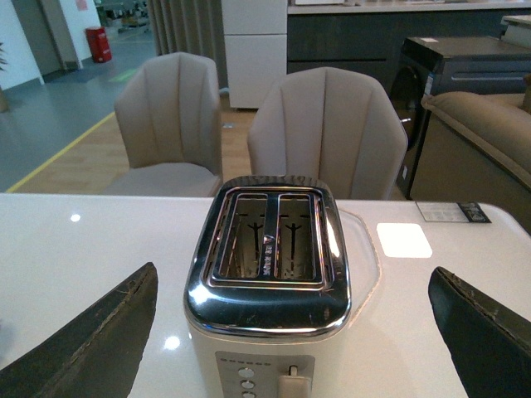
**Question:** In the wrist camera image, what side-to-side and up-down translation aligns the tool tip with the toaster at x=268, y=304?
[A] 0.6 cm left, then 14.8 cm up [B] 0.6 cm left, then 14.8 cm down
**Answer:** B

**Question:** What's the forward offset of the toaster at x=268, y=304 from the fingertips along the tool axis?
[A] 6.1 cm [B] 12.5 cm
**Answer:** B

